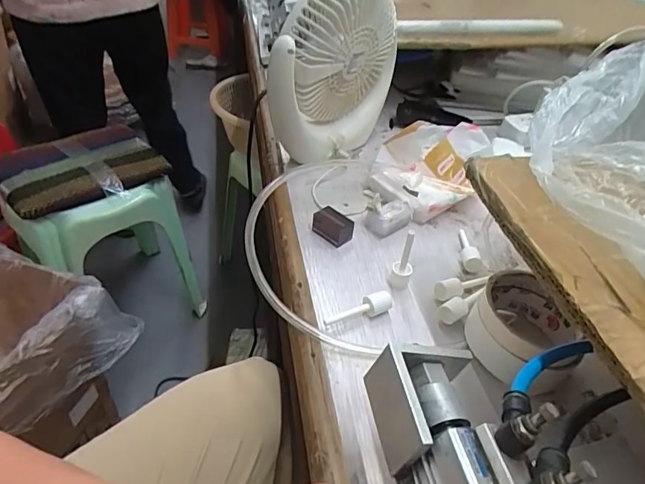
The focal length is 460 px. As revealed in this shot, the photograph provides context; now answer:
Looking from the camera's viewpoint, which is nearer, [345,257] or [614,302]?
[614,302]

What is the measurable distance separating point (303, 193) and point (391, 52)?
0.223 meters

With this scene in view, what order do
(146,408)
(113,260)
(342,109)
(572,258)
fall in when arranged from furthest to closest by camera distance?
(113,260)
(342,109)
(146,408)
(572,258)

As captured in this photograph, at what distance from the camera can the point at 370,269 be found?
1.495 ft

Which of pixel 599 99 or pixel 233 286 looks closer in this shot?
pixel 599 99

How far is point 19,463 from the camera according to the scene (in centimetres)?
24.2

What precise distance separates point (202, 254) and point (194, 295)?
478 mm

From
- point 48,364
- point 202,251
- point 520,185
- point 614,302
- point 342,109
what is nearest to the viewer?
point 614,302

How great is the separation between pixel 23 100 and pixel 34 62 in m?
0.957

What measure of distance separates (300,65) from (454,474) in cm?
40.7

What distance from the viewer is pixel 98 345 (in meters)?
0.757

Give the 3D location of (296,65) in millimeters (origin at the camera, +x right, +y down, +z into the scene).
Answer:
(-28, -189, 479)

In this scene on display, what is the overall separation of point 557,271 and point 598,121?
202mm

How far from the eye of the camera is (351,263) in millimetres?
463

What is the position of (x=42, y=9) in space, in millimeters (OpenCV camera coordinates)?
(-632, -527, 1030)

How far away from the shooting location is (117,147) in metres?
1.054

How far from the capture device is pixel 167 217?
40.92 inches

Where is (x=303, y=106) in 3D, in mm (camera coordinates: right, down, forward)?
(-23, -165, 550)

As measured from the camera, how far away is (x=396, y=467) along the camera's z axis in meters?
0.242

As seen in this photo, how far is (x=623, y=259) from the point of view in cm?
26.9

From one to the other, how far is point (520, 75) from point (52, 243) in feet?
3.146

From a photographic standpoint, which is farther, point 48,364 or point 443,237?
point 48,364

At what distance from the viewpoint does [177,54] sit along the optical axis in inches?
103.64
